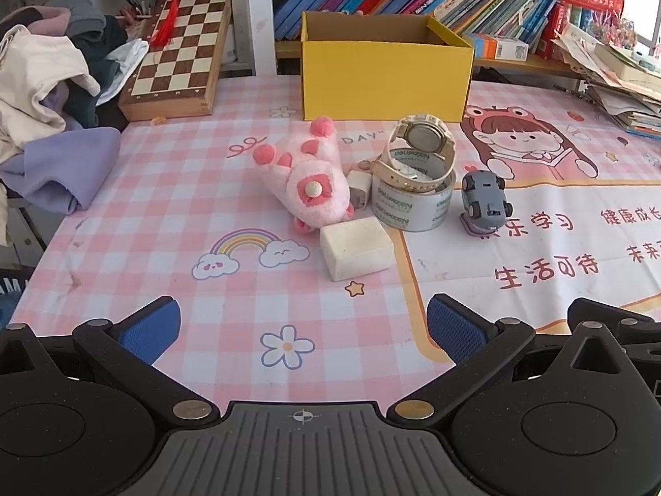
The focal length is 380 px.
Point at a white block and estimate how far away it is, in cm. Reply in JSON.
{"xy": [356, 248], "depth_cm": 30.6}
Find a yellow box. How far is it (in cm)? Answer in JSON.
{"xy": [384, 75], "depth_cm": 48.0}
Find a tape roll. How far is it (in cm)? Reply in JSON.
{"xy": [412, 199], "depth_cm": 33.3}
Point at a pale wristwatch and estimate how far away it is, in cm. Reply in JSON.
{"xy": [421, 143], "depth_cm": 36.8}
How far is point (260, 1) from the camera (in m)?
0.584
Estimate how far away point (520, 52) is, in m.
0.660
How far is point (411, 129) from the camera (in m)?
0.358
